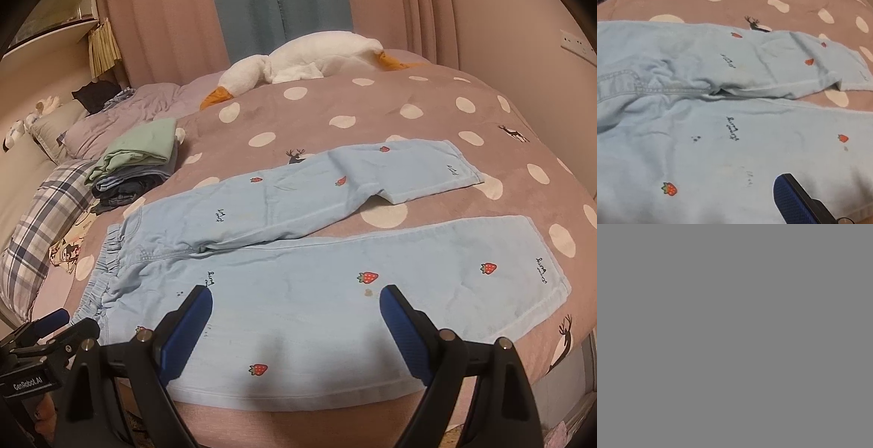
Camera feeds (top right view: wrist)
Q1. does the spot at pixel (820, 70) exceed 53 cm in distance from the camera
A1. No

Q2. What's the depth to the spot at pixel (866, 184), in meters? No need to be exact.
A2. 0.29 m

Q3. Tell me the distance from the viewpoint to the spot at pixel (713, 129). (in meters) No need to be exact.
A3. 0.26 m

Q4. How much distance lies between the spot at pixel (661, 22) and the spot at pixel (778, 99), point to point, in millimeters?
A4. 226 mm

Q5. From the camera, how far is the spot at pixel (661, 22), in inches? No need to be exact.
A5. 14 in

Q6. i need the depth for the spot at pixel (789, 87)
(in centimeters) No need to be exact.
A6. 33 cm

